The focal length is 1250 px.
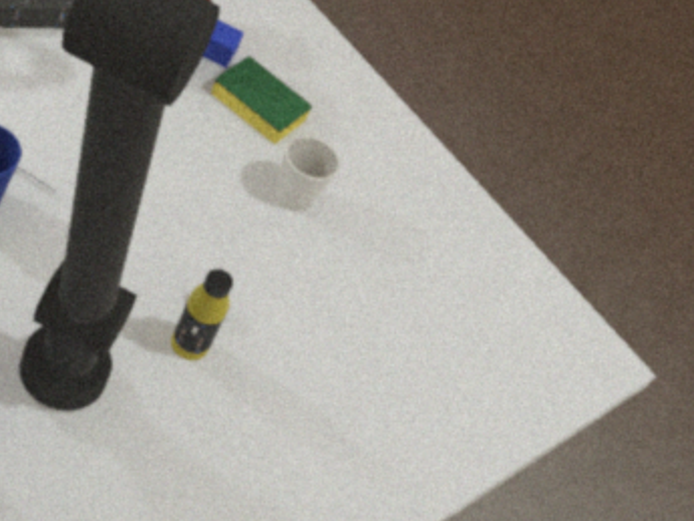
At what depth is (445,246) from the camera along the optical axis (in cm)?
163.0

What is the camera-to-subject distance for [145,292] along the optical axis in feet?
4.647

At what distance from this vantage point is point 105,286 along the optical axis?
1.115 m

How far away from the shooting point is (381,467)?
138.9cm

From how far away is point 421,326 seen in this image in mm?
1533

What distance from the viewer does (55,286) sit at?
1.185m

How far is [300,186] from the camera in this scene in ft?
5.007
